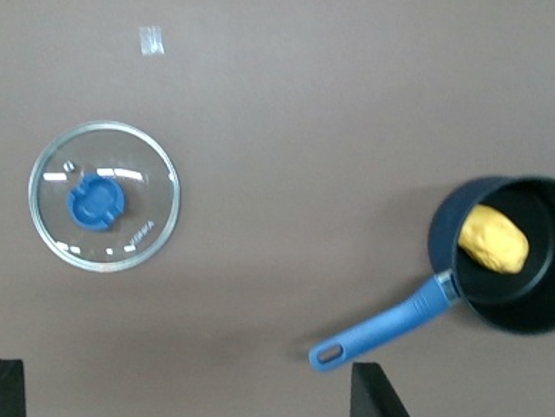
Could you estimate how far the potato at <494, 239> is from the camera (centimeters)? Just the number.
63.8
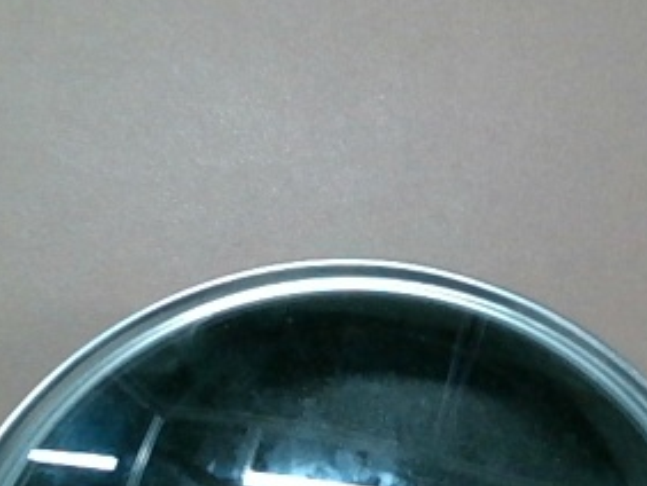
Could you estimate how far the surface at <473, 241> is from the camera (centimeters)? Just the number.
26.2
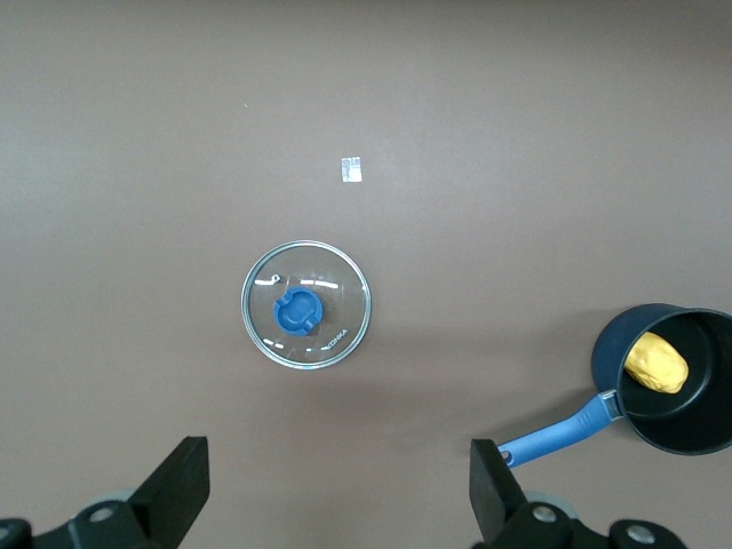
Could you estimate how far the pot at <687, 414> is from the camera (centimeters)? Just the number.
56.4
